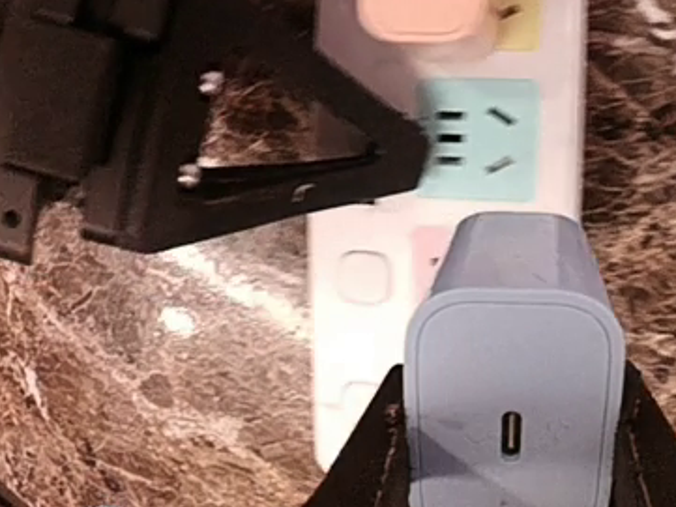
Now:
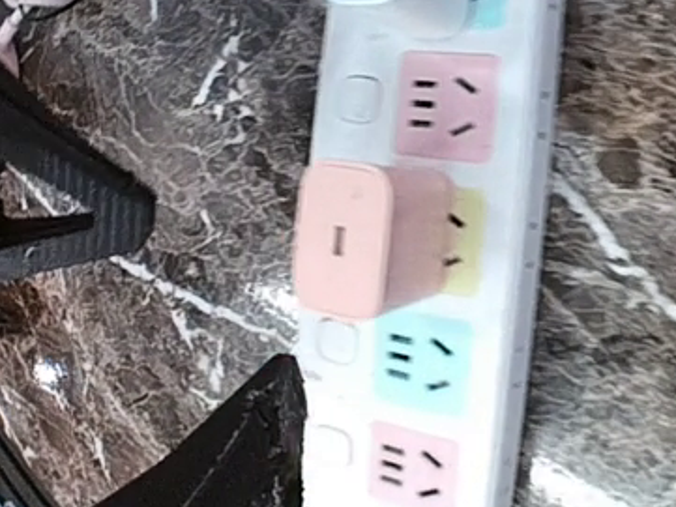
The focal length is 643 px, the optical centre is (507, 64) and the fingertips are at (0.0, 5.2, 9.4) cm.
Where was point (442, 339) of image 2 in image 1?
[502, 107]
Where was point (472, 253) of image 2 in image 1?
[532, 0]
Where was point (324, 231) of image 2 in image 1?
out of view
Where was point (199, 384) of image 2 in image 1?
[159, 262]
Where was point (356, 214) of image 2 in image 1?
out of view
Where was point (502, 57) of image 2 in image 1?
out of view
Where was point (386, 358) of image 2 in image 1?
[435, 142]
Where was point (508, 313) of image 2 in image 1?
[574, 67]
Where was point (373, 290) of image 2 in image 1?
out of view
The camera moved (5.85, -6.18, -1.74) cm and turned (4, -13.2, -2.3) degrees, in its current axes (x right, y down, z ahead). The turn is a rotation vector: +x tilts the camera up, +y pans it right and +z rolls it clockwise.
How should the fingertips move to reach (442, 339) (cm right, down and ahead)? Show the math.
In image 1: (502, 107)
Lens distortion: large, but it mostly cancels out here
With the camera's turn undone = (502, 107) rotated by (-4, 13.2, 2.3) degrees = (650, 157)
Shift in x = 650 - 442 = 208 px
Pixels from centre = 650 - 507 = 143 px
Depth = (focal length * move right - pixels from centre * move ahead) / shift = (643 * 5.85 - 143 * (-1.74)) / 208 = (3761.55 - (-248.82)) / 208 = 4010.37 / 208 = 19.3 cm
Right of the camera ≈ -2.1 cm
Down from the camera ≈ 8.8 cm
Offset = (right, down, depth) - fingertips = (-2.1, 8.8, 19.3) - (0.0, 5.2, 9.4) = (-2.1, 3.6, 9.9) cm
Between the fingers? no
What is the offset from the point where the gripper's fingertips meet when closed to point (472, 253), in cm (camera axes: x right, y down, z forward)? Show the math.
In image 1: (532, 0)
Lens distortion: small
With the camera's turn undone = (532, 0) rotated by (-4, 13.2, 2.3) degrees = (686, 48)
Shift in x = 686 - 472 = 214 px
Pixels from centre = 686 - 507 = 179 px
Depth = (focal length * move right - pixels from centre * move ahead) / shift = (643 * 5.85 - 179 * (-1.74)) / 214 = (3761.55 - (-311.46)) / 214 = 4073.01 / 214 = 19.0 cm
Right of the camera = (x - centre x) * depth / focal length = (472 - 507) * 19.0 / 643 = -1.0 cm
Down from the camera = (y - centre y) * depth / focal length = (253 - 64) * 19.0 / 643 = 5.6 cm
Offset = (right, down, depth) - fingertips = (-1.0, 5.6, 19.0) - (0.0, 5.2, 9.4) = (-1.0, 0.4, 9.6) cm
Between the fingers? no
